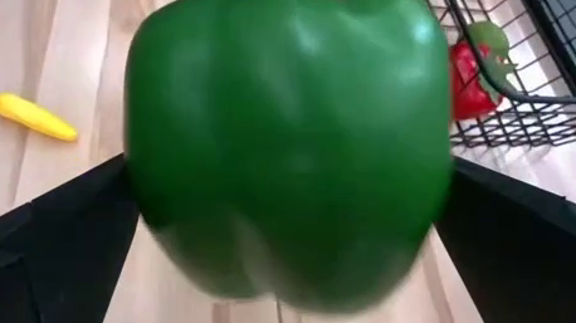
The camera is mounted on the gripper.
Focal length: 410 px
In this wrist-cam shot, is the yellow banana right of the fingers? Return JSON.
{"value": false}
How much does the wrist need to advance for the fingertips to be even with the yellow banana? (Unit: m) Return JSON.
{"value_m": 0.172}
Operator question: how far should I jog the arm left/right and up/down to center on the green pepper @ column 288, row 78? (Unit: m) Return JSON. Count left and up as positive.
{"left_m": 0.005, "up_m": 0.034}
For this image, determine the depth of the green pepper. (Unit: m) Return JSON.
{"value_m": 0.072}
